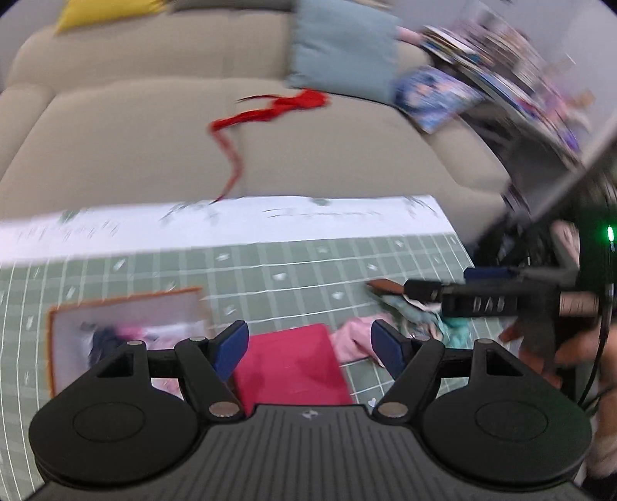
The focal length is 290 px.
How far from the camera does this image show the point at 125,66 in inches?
27.38

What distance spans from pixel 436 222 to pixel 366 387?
0.478m

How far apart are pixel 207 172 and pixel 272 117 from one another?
0.268 metres

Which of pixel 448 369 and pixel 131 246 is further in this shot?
pixel 131 246

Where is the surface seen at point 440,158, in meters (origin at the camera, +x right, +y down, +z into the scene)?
(0.491, -0.372, 0.957)

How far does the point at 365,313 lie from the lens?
500mm

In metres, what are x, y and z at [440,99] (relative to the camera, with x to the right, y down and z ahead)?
(0.517, -0.625, 0.925)

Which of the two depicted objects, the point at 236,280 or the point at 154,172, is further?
the point at 154,172

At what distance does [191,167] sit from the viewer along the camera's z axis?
1.915ft

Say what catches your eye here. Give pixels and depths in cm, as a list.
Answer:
- blue-grey cushion (343, 50): 84.7 cm
- green checked tablecloth (289, 269): 50.7 cm
- pale pink garment (353, 340): 44.7 cm
- beige sofa (135, 146): 56.7 cm
- folded magenta cloth (292, 365): 30.0 cm
- red ribbon-like cloth (269, 112): 71.1 cm

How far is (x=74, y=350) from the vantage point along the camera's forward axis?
28.8cm

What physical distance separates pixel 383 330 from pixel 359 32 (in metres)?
1.135

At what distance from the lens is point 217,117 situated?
27.29 inches

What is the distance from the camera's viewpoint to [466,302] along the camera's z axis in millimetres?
163

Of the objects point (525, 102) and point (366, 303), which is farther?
point (525, 102)

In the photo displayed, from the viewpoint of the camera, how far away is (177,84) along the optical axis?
75.4 centimetres

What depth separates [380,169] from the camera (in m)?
0.761

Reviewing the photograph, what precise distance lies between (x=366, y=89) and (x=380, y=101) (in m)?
0.090
